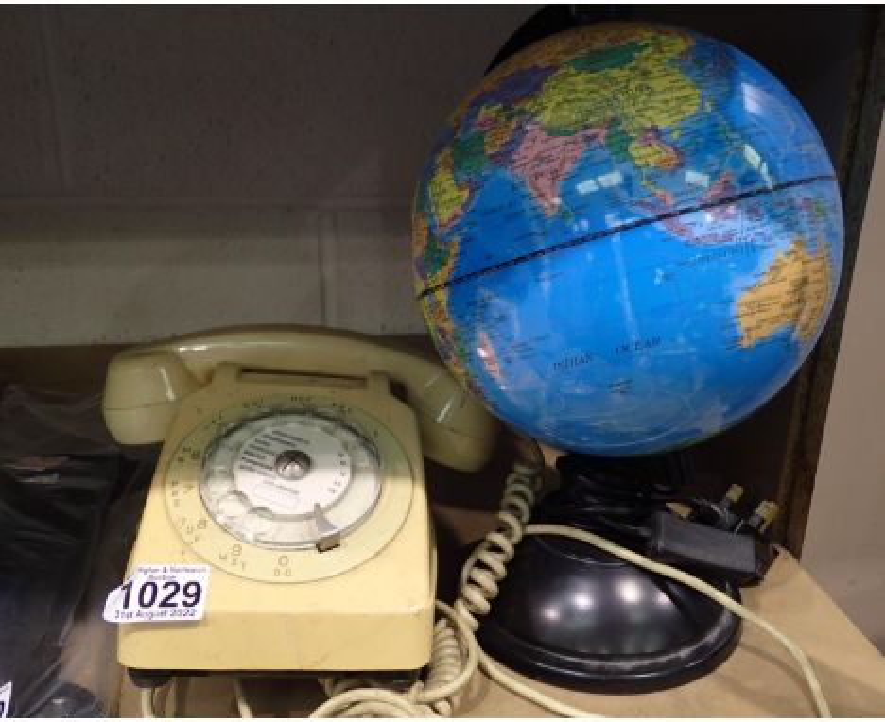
Looking at this photo, what's the depth of the ivory rotary telephone at (x=290, y=494)? Give it in millimetres. Tell me briefly.
Answer: 724 millimetres from the camera.
Looking at this photo, what's the depth of the world globe at (x=628, y=239)? Give it in millimetres. Tell me briefly.
Answer: 620 millimetres from the camera.
Looking at this photo, what's the depth of the dial number ring? Give it in millimetres. Tell me briefly.
Answer: 700 millimetres from the camera.
Looking at this photo, what's the depth of the rotary dial? Give it in millimetres. Tell me briefly.
Answer: 730 millimetres from the camera.
Looking at this photo, what's the depth of point (x=572, y=607)? Give it in millimetres. Tell me briefly.
Answer: 729 millimetres from the camera.
